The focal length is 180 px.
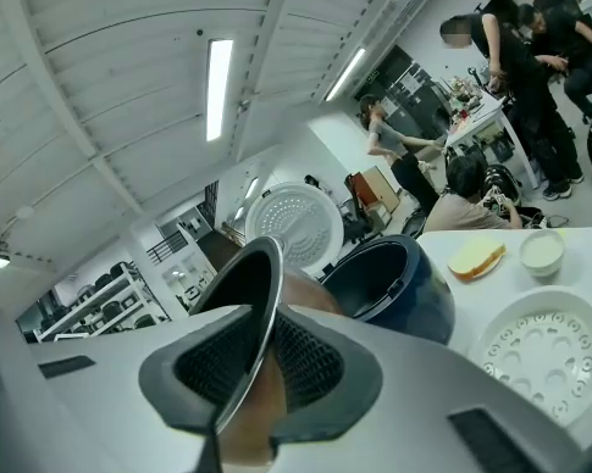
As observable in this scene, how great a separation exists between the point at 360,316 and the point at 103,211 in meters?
3.323

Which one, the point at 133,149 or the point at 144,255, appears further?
the point at 144,255

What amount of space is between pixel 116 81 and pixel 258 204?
5.821 ft

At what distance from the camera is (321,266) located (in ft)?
1.621

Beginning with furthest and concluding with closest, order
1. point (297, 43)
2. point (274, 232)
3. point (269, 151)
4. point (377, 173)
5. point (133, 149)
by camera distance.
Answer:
point (269, 151)
point (377, 173)
point (297, 43)
point (133, 149)
point (274, 232)

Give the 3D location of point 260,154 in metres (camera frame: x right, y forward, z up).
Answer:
(-0.733, 3.658, 1.774)

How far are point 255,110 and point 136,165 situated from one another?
2035 millimetres

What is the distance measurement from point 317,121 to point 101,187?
12.721ft

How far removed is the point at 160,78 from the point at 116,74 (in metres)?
0.429

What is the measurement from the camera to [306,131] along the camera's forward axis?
324.3 cm

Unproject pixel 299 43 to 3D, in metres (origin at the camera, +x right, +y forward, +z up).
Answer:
(0.169, 1.746, 2.614)

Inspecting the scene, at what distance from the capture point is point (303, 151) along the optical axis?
3629 mm

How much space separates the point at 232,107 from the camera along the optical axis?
2148 millimetres

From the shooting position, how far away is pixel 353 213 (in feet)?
10.128

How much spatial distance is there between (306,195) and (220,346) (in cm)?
47.3

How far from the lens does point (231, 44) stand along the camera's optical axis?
911 millimetres

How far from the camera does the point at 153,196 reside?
2542 mm

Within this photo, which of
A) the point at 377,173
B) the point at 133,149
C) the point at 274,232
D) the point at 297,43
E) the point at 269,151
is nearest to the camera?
the point at 274,232

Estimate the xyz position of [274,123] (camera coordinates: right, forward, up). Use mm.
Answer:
(-398, 3356, 2324)

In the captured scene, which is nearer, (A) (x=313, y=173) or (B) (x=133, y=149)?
(B) (x=133, y=149)

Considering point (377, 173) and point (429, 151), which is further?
point (429, 151)

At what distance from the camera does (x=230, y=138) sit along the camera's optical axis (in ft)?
9.175

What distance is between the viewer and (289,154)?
390.3 centimetres
